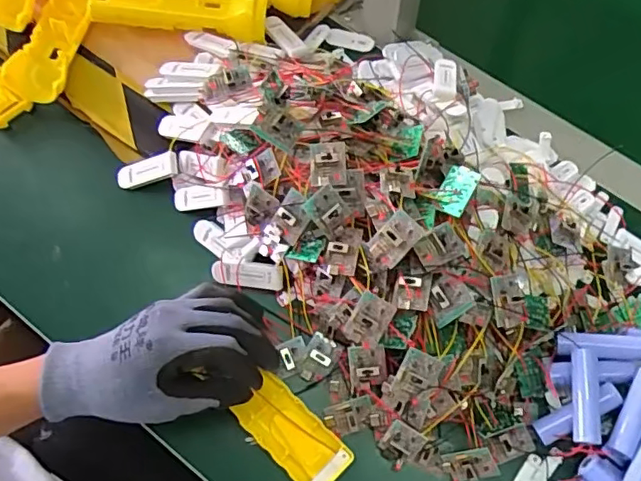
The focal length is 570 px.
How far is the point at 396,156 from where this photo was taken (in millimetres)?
444

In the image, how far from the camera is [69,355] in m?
0.411

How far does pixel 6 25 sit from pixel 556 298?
1.806 feet

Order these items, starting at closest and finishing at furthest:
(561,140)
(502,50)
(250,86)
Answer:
(250,86) → (561,140) → (502,50)

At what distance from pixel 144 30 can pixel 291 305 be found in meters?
0.295

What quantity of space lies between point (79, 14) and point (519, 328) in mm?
476

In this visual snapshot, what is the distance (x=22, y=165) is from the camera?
31.06 inches

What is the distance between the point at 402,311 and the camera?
0.404 metres

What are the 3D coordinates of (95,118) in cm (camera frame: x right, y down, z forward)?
(-20.0, -10.9, 51.7)

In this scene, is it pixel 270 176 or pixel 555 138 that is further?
pixel 555 138

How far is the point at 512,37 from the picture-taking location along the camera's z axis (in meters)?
1.082

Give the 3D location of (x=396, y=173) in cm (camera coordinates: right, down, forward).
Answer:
(5.6, -4.9, 41.4)

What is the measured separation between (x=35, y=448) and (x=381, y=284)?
400mm

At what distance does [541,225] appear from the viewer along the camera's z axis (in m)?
0.451

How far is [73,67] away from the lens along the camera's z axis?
0.530 meters

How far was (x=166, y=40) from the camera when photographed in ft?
1.784

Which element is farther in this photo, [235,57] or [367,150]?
[235,57]

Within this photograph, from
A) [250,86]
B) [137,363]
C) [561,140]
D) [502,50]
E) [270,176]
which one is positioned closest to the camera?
[137,363]

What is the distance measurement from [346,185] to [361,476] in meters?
0.220

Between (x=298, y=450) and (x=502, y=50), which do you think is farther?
(x=502, y=50)

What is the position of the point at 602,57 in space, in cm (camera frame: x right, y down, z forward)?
(55.8, -36.1, 110.2)

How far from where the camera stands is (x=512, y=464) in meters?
0.414

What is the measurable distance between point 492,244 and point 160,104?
1.028ft
